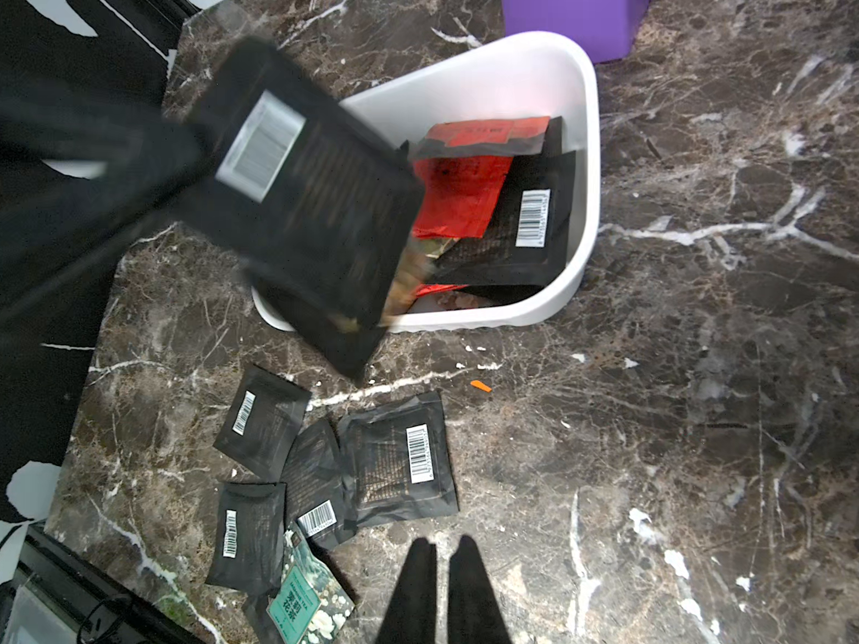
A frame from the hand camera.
Q: The black tea bag at column 264, row 417 — left of the gripper or not?
A) Yes
B) No
A: A
Q: What's the approach-axis offset to the black tea bag at column 264, row 417 from the fingertips?
A) 38 millimeters
B) 66 millimeters
C) 115 millimeters
D) 202 millimeters
A: D
Q: Camera view: the purple box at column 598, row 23 left or right of the gripper?
A) left
B) right
A: B
Q: Distance the end effector must still advance to draw level with the purple box?
A) 243 millimeters
B) 81 millimeters
C) 169 millimeters
D) 117 millimeters
A: A
